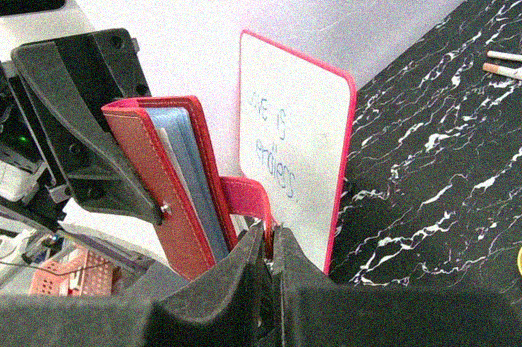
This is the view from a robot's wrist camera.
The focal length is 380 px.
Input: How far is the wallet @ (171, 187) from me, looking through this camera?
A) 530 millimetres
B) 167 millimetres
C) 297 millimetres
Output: B)
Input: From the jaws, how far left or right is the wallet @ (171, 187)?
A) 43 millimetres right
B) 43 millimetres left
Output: B)
